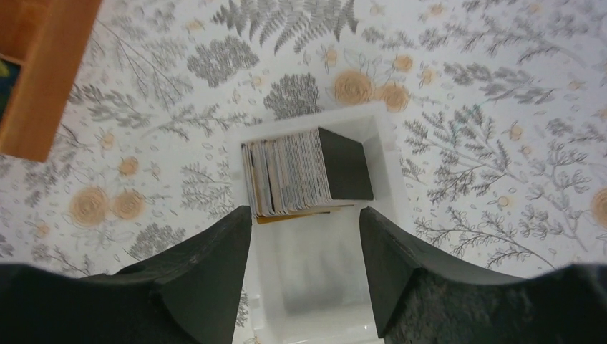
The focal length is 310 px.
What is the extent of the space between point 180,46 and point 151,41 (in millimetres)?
33

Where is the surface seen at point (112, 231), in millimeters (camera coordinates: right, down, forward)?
(-189, 55, 300)

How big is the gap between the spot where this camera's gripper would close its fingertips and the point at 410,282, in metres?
0.08

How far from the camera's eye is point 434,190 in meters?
0.29

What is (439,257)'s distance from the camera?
8.6cm

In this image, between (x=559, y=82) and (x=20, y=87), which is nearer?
(x=20, y=87)

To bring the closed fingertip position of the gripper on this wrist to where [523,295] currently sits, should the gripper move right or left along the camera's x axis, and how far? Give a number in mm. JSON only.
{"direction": "right", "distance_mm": 30}

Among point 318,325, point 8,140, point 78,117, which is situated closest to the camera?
point 318,325

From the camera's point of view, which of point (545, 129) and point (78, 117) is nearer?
point (545, 129)

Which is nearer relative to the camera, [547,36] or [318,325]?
[318,325]

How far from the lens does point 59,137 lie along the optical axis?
1.046 feet

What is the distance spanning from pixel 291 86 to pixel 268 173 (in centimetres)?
12.8

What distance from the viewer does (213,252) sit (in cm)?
9.1

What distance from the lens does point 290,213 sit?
0.22 metres

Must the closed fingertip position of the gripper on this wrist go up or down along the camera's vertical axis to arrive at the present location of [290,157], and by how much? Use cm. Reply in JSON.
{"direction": "up", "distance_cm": 3.1}

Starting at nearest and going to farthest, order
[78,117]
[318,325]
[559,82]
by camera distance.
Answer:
[318,325] < [559,82] < [78,117]

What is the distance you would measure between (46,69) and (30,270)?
1.175 ft

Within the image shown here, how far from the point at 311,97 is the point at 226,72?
0.09m

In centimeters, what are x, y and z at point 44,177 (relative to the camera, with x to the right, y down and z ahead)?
(-26.8, 0.2, 31.3)

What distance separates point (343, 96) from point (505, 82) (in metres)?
0.16

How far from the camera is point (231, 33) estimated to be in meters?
0.33

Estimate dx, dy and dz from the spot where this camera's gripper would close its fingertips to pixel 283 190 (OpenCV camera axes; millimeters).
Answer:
(-15, -8, 69)

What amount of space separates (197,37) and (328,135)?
20.1cm

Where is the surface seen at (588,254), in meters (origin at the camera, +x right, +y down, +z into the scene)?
(0.250, 0.070, 0.272)

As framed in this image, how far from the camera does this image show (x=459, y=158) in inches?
11.49

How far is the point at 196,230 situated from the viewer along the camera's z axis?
0.969 ft

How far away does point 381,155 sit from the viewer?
0.966 ft
